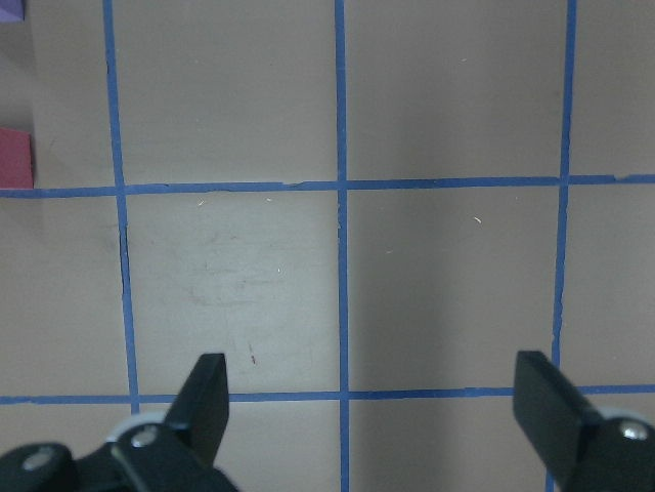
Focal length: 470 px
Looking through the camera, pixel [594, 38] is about 50.9 cm away.
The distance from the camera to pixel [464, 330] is 52.7 cm.
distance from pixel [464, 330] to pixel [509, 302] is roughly 5.8 cm
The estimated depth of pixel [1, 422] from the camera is 53.2 cm.
